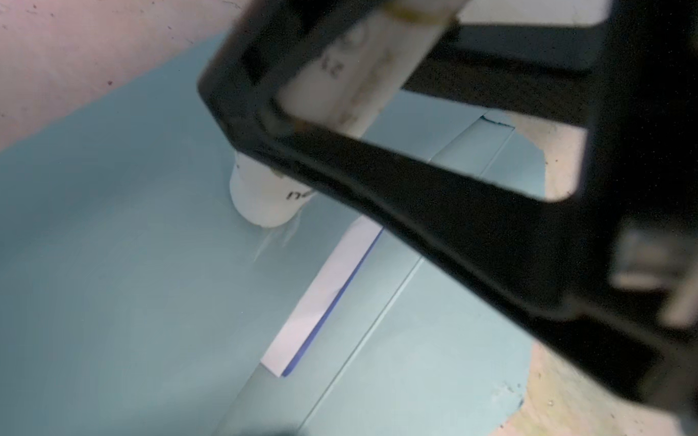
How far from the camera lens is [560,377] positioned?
0.147 metres

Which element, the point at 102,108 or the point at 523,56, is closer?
the point at 523,56

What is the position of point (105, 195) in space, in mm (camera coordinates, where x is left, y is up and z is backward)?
(71, 6, -95)

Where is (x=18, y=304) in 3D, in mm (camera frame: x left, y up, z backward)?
(83, -20, -76)

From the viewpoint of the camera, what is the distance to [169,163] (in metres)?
0.107

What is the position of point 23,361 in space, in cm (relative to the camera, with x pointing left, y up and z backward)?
(8.0, -3.2, -7.2)

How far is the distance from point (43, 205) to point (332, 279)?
0.085 meters

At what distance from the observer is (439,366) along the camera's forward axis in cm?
11.9

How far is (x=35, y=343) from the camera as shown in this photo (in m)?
0.074

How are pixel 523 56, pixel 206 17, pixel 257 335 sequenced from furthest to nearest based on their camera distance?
1. pixel 206 17
2. pixel 257 335
3. pixel 523 56

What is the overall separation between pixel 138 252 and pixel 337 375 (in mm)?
68

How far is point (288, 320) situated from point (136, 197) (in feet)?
0.188

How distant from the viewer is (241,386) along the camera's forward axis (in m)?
0.089

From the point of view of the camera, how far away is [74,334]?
7.8cm

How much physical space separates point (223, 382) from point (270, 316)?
0.86 inches

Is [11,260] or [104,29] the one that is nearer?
[11,260]

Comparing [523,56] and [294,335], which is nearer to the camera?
[523,56]

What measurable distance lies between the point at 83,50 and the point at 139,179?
45 millimetres

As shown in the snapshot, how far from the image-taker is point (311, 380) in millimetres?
98

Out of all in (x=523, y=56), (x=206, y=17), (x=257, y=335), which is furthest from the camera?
(x=206, y=17)

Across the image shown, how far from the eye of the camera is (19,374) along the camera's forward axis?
7.0cm

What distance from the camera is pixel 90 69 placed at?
108 mm

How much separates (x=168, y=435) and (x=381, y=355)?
6.6cm
